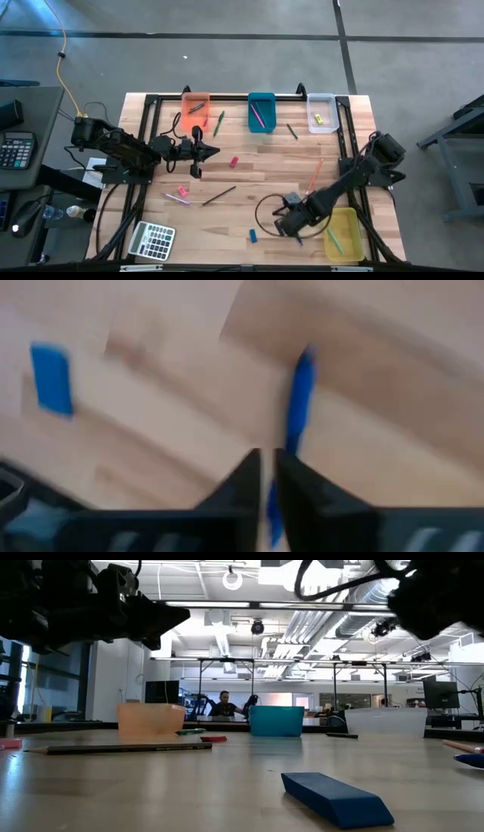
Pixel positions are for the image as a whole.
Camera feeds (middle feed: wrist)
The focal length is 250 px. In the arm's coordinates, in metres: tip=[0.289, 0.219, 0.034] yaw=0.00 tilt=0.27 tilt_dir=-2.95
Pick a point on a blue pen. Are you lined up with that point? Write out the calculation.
Blue pen: at (301, 393)
Spot straight below the gripper: (281, 422)
Error right in the image: about 0.010 m
Error up in the image: about 0.019 m
Image right, in the arm's axes = (cos(yaw), sin(yaw)) = (cos(0.00), sin(0.00)) = (1.000, 0.000)
Image up, in the arm's axes = (-sin(yaw), cos(yaw)) = (0.000, 1.000)
Move = error right * image right + error up * image up = 0.010 * (1.000, 0.000) + 0.019 * (0.000, 1.000) = (0.010, 0.019) m
Target = tip + move = (0.289, 0.219) + (0.010, 0.019) = (0.299, 0.238) m
Distance to move = sqrt(0.010^2 + 0.019^2) = 0.021 m
Lined up (within 0.02 m)? 0.021 >= 0.02, so no
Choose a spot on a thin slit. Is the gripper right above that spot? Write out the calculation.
Thin slit: at (266, 457)
Spot straight below the gripper: (281, 422)
Error right in the image: about -0.008 m
Error up in the image: about -0.026 m
Image right, in the arm's axes = (cos(yaw), sin(yaw)) = (cos(0.00), sin(0.00)) = (1.000, 0.000)
Image up, in the arm's axes = (-sin(yaw), cos(yaw)) = (0.000, 1.000)
Move = error right * image right + error up * image up = -0.008 * (1.000, 0.000) + (-0.026) * (0.000, 1.000) = (-0.008, -0.026) m
Target = tip + move = (0.289, 0.219) + (-0.008, -0.026) = (0.281, 0.193) m
Distance to move = sqrt((-0.008)^2 + (-0.026)^2) = 0.027 m
Lined up (within 0.02 m)? 0.027 >= 0.02, so no
